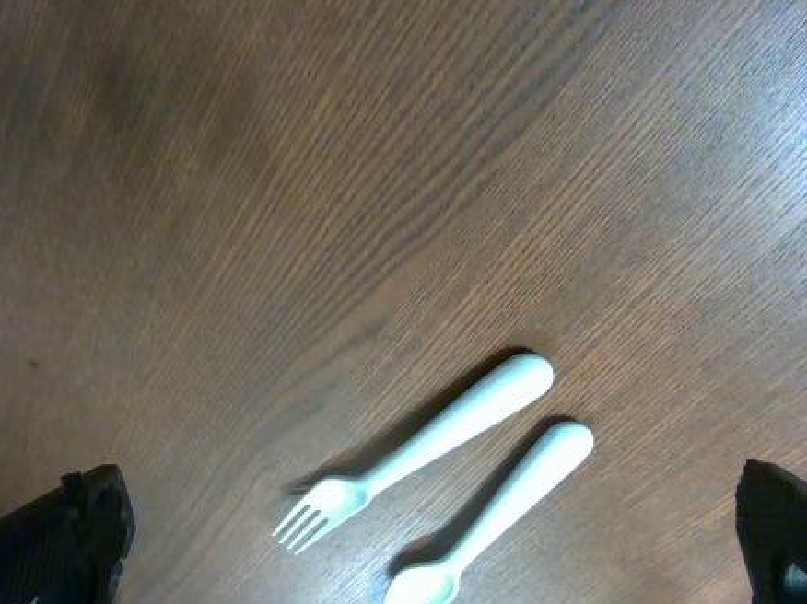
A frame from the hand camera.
> If the gripper were to line up with the white spoon at <494, 518>, would it shift left or right?
Right.
> gripper axis vs the white fork at <421, 446>: inside 0.04 meters? Return a boolean.
False
> Ignoring left-right and up-down, how far ahead of the fingers along the approach axis is the white fork at <421, 446>? Answer in m.
0.137 meters.
